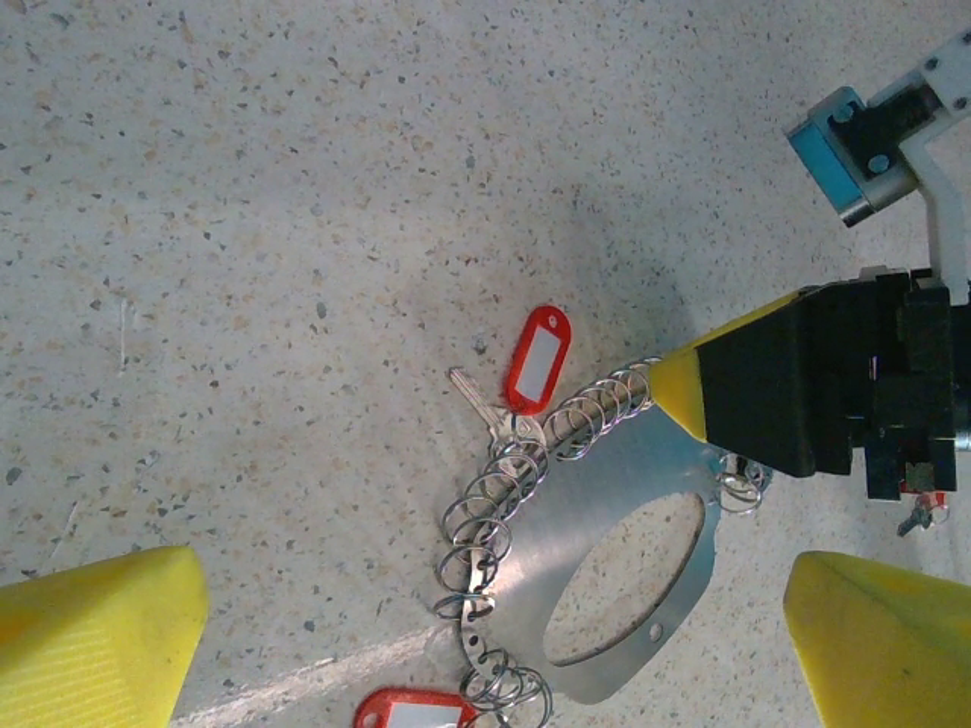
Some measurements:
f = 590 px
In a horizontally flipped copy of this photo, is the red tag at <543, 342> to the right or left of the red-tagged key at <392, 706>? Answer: Left
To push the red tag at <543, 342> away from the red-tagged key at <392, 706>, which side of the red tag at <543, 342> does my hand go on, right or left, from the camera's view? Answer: Left
